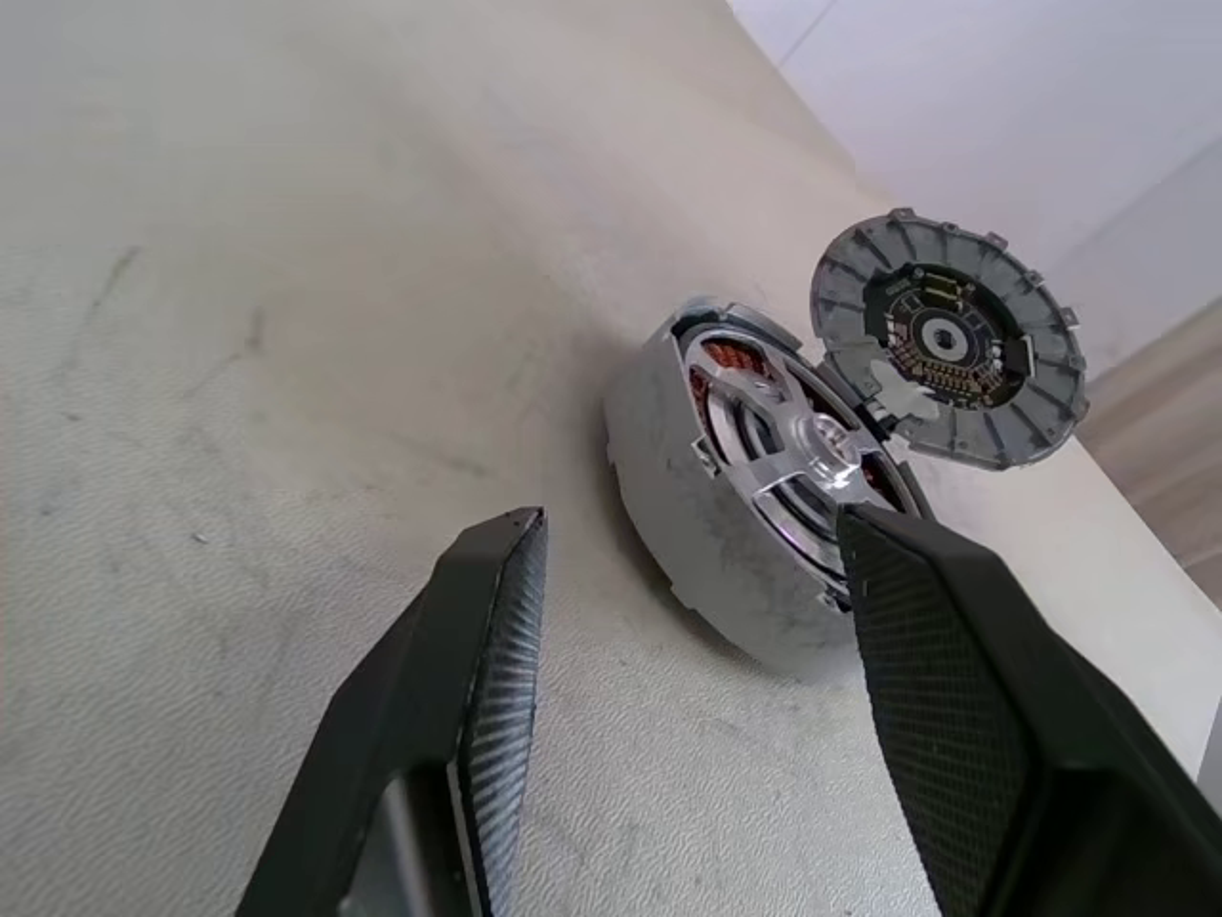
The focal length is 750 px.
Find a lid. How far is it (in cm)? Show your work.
Position in the image: (948, 335)
Endpoints: (844, 233), (1057, 446)
Size in pixels = sqrt((1057 - 844)**2 + (446 - 233)**2) = 301 px
Physical size ~ 8.2 cm
Distance from the camera = focal length * physical size / size in pixels = 750 * 8.2 / 301 = 20.4 cm
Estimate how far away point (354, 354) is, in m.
0.140
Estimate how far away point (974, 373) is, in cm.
20.7
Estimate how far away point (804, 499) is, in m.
0.158
